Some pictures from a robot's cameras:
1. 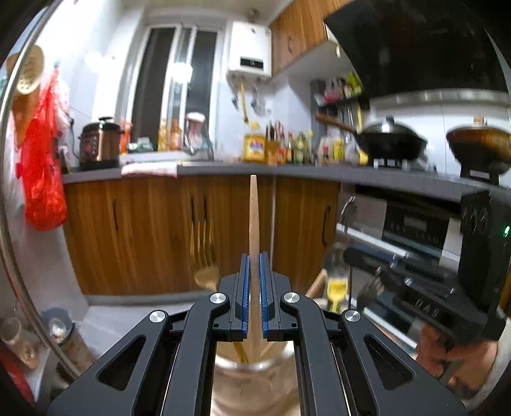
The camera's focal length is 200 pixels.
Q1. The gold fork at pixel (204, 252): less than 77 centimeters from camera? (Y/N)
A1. N

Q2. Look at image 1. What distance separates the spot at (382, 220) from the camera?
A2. Around 45.9 centimeters

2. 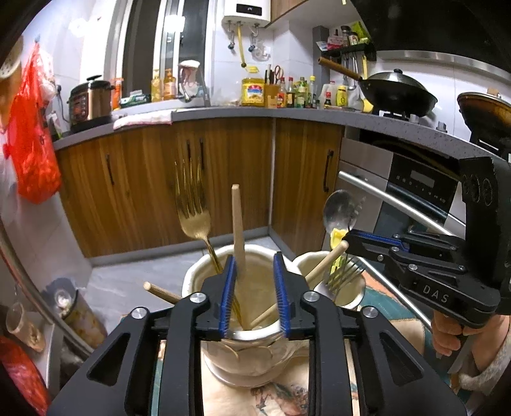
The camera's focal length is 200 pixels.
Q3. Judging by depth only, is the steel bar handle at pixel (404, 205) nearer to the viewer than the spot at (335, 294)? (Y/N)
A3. N

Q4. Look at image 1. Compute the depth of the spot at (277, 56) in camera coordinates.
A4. Around 116.2 centimeters

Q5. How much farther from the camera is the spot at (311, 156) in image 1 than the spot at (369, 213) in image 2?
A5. 71.4 centimeters

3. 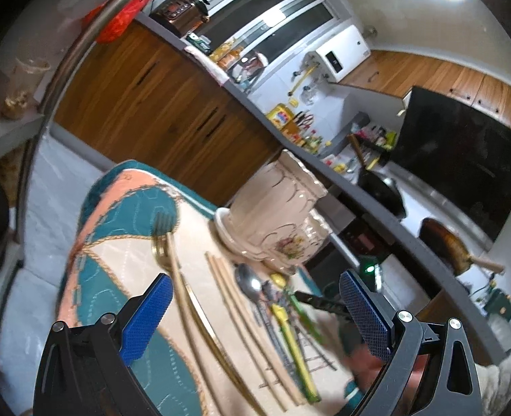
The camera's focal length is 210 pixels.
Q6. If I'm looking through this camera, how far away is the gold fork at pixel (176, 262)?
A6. Around 17.9 centimeters

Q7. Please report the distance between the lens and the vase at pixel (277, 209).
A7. Around 25.1 centimeters

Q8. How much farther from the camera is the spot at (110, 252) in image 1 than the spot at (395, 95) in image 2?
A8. 31.5 centimeters

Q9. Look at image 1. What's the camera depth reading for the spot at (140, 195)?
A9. Around 81.1 centimeters

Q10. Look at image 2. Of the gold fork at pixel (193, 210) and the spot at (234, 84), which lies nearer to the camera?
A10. The gold fork at pixel (193, 210)

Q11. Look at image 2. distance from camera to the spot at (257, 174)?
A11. Around 104.5 centimeters

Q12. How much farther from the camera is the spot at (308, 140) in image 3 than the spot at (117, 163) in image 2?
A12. 71.0 centimeters

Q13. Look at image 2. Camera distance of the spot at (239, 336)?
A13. Around 9.4 centimeters

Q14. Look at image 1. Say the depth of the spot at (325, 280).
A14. Around 21.5 centimeters

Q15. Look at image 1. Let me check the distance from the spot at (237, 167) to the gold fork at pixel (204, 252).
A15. Around 46.7 centimeters

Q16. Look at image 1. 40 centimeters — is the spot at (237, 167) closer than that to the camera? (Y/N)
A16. N

